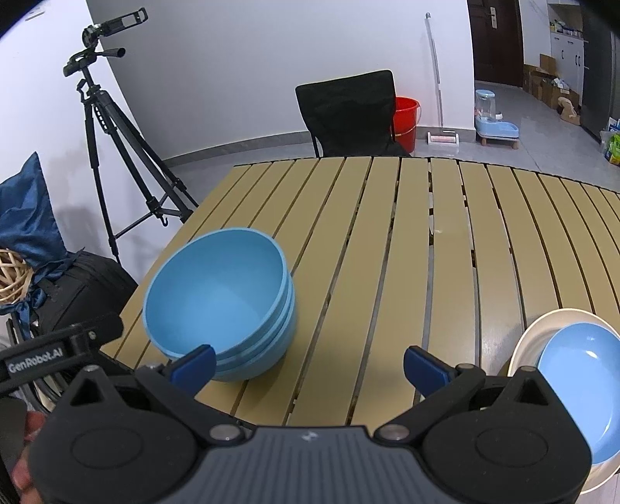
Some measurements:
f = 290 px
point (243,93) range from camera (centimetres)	165
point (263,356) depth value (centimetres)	24
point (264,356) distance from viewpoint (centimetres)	24
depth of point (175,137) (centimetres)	208
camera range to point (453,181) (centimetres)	44
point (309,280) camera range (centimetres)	37
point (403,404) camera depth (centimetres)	24
